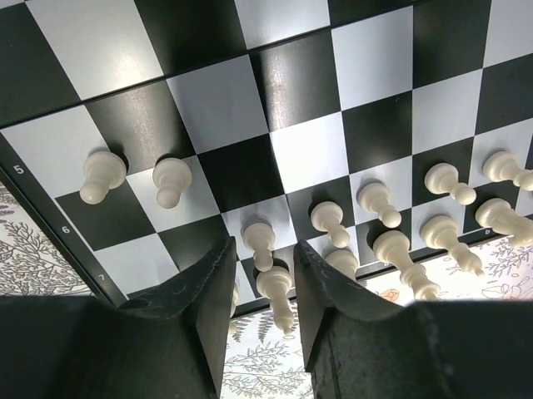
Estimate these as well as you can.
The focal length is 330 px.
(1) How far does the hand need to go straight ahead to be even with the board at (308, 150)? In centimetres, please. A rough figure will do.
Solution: 3 centimeters
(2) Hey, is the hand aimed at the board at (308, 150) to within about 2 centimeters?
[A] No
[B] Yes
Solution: A
